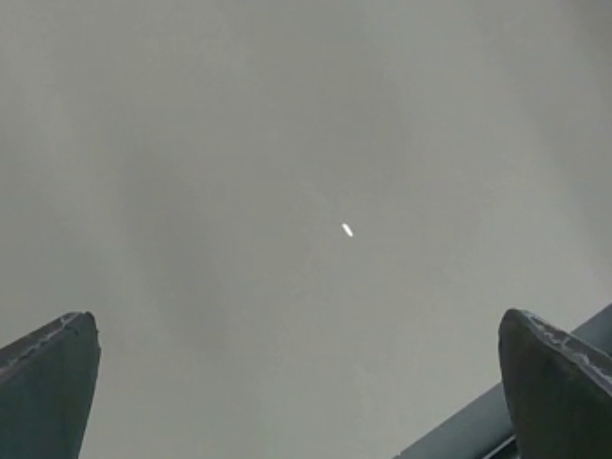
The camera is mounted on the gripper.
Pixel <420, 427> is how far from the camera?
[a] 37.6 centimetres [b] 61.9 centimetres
a
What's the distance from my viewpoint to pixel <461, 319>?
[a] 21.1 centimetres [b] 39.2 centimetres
b
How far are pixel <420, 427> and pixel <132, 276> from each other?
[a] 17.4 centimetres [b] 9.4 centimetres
a
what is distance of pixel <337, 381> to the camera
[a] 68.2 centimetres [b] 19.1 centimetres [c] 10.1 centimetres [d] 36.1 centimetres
d
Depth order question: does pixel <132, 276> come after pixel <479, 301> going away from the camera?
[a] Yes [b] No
b
